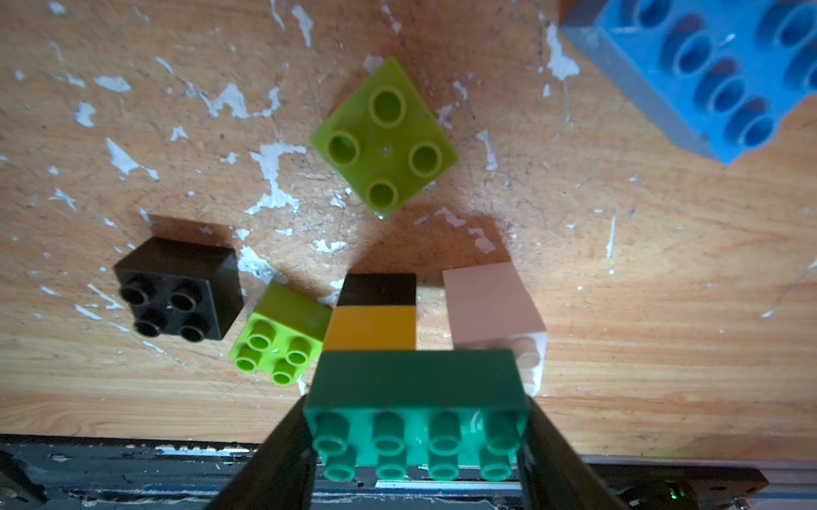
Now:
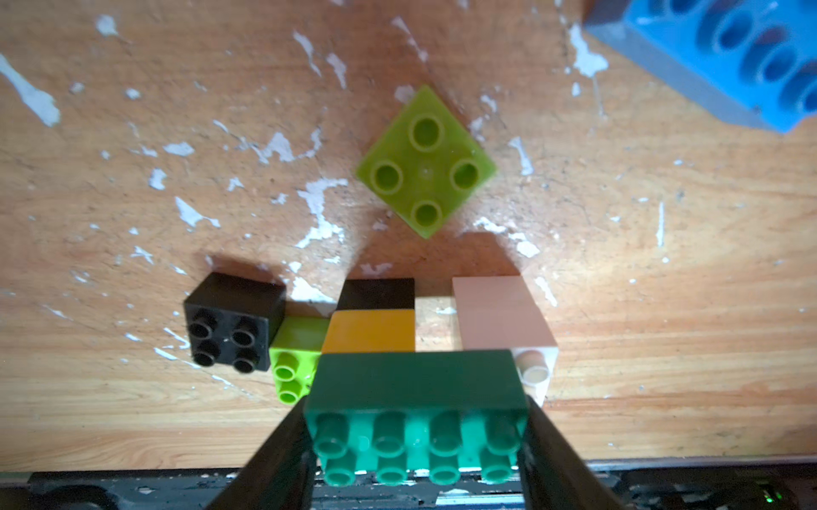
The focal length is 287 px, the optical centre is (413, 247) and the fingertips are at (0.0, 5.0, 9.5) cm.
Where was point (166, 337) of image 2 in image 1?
[89, 294]
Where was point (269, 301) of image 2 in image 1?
[213, 267]
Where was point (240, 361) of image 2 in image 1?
[186, 329]
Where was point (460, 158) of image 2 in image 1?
[420, 140]
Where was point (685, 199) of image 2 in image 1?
[635, 216]
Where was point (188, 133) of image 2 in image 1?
[125, 67]
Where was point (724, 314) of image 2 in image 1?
[657, 328]
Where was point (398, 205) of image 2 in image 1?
[354, 182]
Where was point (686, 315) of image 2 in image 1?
[624, 326]
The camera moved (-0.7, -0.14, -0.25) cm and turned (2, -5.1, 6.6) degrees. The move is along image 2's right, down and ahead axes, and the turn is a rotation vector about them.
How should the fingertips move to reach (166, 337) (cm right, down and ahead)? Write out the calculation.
In image 1: (89, 294)
Lens distortion: small
With the camera's turn undone = (89, 294) rotated by (-2, 5.1, -6.6) degrees = (147, 332)
Shift in x = 147 − 166 = -19 px
Pixels from centre = 147 − 413 = -266 px
Depth = (focal length × move right − pixels from centre × move ahead) / shift = (287 × (-0.7) − (-266) × (-0.25)) / (-19) = (-200.9 − 66.5) / (-19) = -267.4 / (-19) = 14.1 cm
Right of the camera ≈ -12.2 cm
Down from the camera ≈ 4.2 cm
From the fingertips = (right, down, depth) − fingertips = (-12.2, 4.2, 14.1) − (0.0, 5.0, 9.5) = (-12.2, -0.8, 4.6) cm
Between the fingers? no
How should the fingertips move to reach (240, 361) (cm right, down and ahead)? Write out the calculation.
In image 1: (186, 329)
Lens distortion: small
With the camera's turn undone = (186, 329) rotated by (-2, 5.1, -6.6) degrees = (233, 358)
Shift in x = 233 − 240 = -7 px, too small to triangulate
Estimated depth ≈ 12.5 cm
Right of the camera ≈ -7.6 cm
Down from the camera ≈ 4.7 cm
From the fingertips = (right, down, depth) − fingertips = (-7.6, 4.7, 12.5) − (0.0, 5.0, 9.5) = (-7.6, -0.3, 3.0) cm
Between the fingers? no
